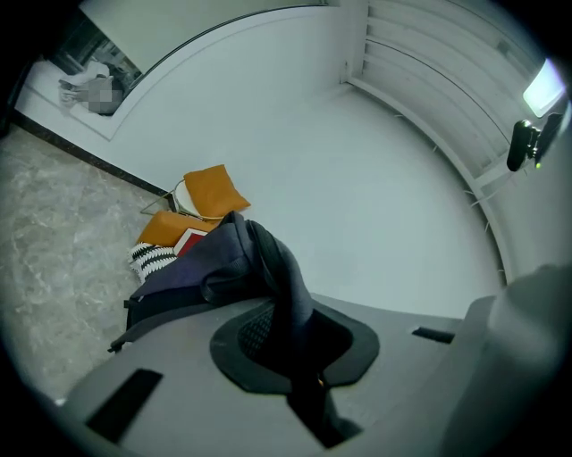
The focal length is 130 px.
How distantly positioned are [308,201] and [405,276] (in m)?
1.03

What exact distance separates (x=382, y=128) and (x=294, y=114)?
3.241 feet

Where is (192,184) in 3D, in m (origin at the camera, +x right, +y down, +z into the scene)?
(-0.788, -0.367, 0.970)

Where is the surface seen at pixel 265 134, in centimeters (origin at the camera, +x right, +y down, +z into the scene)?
(-22.0, -99.5, 125.5)

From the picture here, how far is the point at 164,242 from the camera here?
0.57 metres

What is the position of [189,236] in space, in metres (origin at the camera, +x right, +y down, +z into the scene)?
(-0.506, 0.043, 0.611)

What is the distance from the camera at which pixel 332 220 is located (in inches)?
40.83

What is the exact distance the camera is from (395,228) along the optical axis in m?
0.94

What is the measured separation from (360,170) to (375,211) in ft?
1.27

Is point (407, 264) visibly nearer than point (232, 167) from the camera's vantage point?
Yes

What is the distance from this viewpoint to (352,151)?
1108 mm

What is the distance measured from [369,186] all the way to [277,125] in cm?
113.0

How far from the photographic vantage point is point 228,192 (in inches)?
41.64

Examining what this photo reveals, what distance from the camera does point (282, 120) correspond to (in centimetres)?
125.8

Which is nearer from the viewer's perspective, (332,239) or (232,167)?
(332,239)

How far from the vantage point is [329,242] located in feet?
3.32

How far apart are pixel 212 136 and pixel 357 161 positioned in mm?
1414

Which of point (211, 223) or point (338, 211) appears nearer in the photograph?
point (211, 223)

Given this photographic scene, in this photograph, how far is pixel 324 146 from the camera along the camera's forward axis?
115.2 cm

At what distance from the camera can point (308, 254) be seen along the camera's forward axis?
101.6cm

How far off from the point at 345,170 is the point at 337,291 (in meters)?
1.02
